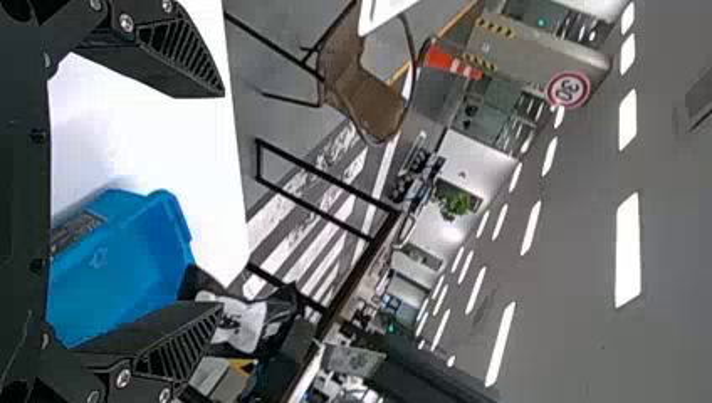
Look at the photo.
Operator: how far away is pixel (637, 36) from the camera in this shot
Spell it out.
Robot: six hundred centimetres
Operator: how far away is pixel (568, 89) from the camera in this shot
Spell it out.
Robot: four hundred twenty centimetres
Operator: how far away is pixel (274, 36) from the camera in this shot
Spell it out.
Robot: one hundred eighty-one centimetres
Operator: how far away is pixel (373, 269) from the camera in this shot
Spell it out.
Robot: one hundred seventy-eight centimetres
Operator: how far away is pixel (660, 249) from the camera in this shot
Spell it out.
Robot: two hundred seventy-seven centimetres
